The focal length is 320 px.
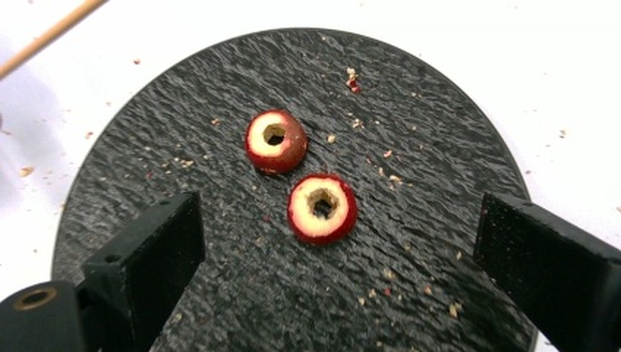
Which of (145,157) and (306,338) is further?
(145,157)

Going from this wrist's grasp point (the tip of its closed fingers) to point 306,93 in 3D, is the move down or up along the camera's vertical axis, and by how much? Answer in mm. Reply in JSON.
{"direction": "up", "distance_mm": 49}

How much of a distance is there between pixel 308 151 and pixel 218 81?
61 millimetres

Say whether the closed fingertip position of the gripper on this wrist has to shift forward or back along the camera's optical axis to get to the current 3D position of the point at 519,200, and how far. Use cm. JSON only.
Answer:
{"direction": "back", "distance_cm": 2.9}

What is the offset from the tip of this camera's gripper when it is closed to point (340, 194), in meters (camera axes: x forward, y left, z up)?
(0.021, -0.004, -0.001)

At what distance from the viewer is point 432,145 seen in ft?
0.48

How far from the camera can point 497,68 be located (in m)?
0.17

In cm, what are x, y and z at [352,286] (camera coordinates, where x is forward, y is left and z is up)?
(14.1, -1.9, -4.9)

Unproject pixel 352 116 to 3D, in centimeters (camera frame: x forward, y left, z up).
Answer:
(15.9, -2.1, 2.9)

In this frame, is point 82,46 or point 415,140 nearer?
point 415,140

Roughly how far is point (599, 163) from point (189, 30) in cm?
23.9

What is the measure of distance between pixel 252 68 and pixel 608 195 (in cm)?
18.3

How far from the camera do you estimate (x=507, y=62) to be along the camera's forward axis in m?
0.17

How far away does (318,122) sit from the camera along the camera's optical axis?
16.2 cm

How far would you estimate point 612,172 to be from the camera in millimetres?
150

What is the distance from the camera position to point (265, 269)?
14.8cm

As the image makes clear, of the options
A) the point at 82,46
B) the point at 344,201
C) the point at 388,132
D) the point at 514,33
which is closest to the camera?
the point at 344,201

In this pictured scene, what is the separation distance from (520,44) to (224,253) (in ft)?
0.63

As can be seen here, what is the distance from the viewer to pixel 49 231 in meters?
0.18

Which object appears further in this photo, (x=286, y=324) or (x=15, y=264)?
(x=15, y=264)

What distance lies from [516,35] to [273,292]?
187mm

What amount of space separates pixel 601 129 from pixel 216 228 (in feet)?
0.64

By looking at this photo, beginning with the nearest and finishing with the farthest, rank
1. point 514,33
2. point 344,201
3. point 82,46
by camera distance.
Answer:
1. point 344,201
2. point 514,33
3. point 82,46

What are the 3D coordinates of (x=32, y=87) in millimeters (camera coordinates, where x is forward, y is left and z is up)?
(206, 180, 57)

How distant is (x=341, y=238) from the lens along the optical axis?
0.14 metres

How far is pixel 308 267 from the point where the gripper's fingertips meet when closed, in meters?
0.05

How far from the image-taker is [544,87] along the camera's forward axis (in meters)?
0.17
